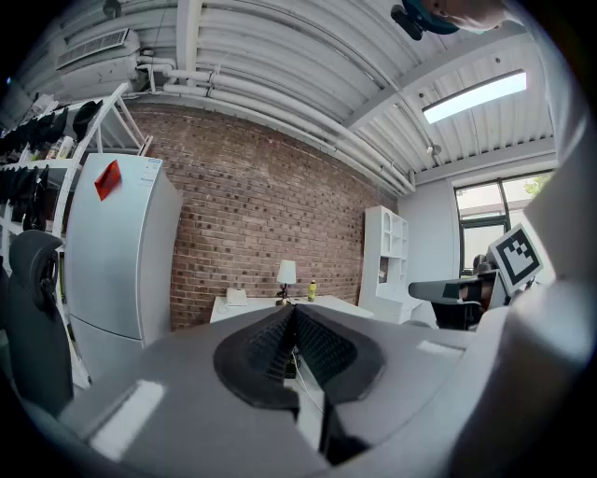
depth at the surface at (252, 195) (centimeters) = 126
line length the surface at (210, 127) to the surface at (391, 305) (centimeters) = 280
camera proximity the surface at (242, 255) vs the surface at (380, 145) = surface at (242, 255)
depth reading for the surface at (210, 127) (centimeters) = 105
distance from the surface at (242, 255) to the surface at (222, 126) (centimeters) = 132
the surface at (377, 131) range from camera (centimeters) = 162
